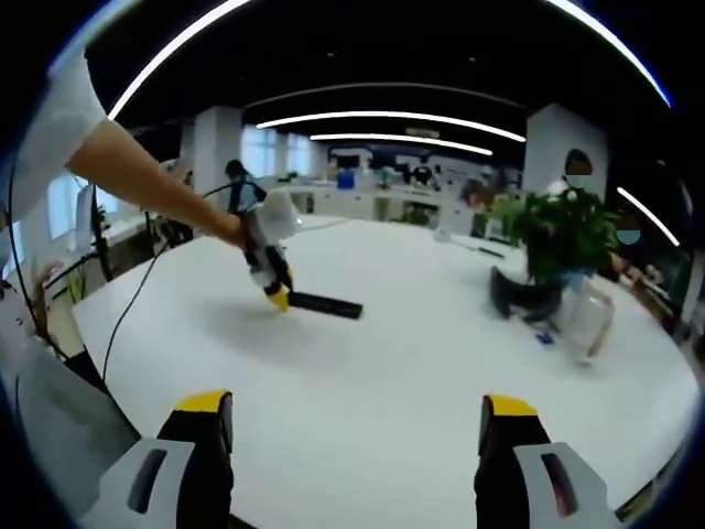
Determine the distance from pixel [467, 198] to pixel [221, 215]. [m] 2.856 metres
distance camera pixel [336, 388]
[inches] 10.4 inches
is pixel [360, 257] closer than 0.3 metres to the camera no
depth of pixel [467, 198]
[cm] 248.0 centimetres
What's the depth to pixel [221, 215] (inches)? 11.5 inches
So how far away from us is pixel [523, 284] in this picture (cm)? 43.4 centimetres
